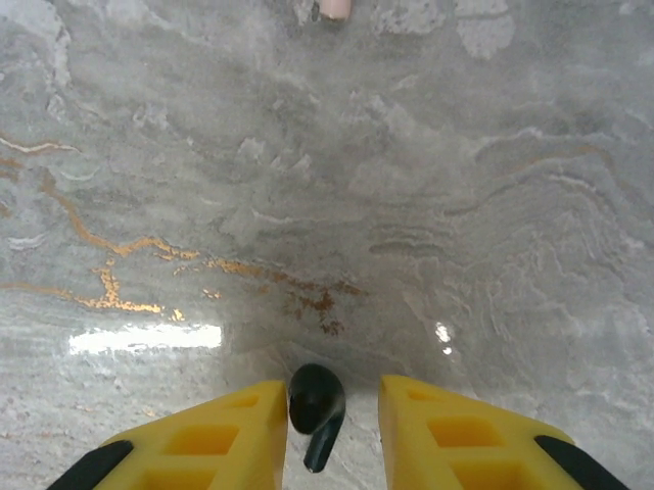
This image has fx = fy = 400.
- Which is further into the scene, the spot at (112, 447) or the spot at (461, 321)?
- the spot at (461, 321)
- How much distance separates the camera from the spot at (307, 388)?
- 3.7 inches
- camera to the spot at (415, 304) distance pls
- 3.9 inches
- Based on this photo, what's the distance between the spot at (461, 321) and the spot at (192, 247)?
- 2.7 inches
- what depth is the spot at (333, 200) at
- 3.6 inches
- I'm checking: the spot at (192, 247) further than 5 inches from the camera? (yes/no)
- no
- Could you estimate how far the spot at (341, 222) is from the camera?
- 3.6 inches
